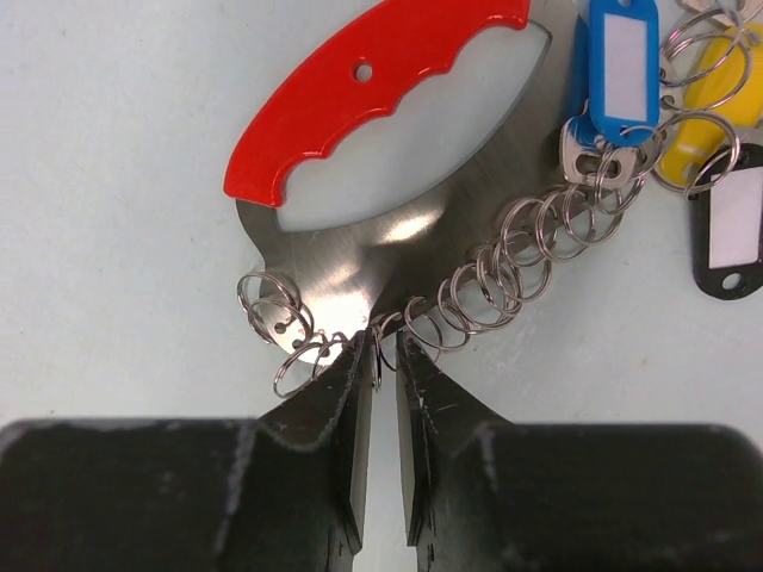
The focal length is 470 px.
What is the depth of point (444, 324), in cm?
16.0
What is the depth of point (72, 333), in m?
0.17
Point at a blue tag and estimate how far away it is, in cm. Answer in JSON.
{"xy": [624, 56], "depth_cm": 13.7}
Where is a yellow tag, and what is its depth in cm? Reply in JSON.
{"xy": [698, 140], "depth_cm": 14.2}
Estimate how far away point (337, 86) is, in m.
0.15
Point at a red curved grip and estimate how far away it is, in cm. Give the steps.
Position in the image: (409, 41)
Edge pixels: (334, 37), (390, 114)
Size in the image = sqrt((390 - 334)**2 + (114 - 37)**2) = 95 px
Real size ~ 3.0 cm
Depth = focal length * real size / size in the image = 470 * 3.0 / 95 = 14.8 cm
